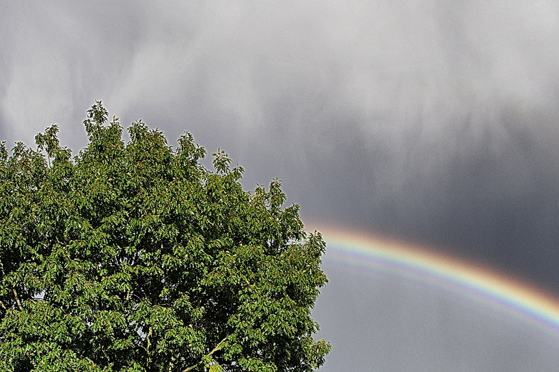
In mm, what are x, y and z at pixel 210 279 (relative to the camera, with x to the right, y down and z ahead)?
(-1668, 2242, 17975)

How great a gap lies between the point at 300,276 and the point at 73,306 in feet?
21.0

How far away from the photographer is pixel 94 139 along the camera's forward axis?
21.1 m

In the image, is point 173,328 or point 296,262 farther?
point 296,262

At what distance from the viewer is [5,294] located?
18.0 m

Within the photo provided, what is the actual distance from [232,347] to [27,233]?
18.8 ft

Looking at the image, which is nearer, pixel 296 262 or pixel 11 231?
pixel 11 231

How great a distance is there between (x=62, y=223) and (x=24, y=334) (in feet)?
9.67

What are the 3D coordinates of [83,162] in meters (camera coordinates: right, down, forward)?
(-5.31, -0.64, 20.10)

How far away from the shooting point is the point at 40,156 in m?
21.0

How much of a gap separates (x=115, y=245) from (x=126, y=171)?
217 centimetres

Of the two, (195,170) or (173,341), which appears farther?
(195,170)

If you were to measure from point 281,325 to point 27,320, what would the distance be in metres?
6.12

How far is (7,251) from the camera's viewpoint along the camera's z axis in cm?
1832

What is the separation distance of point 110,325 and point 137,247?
272 centimetres

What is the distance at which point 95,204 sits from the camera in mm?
17890

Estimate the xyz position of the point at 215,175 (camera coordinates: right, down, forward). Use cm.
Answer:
(-179, -28, 2102)

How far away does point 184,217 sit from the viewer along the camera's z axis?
1826 cm

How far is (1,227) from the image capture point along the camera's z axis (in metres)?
17.8

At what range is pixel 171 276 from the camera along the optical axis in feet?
61.6

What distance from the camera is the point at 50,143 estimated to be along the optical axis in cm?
2106
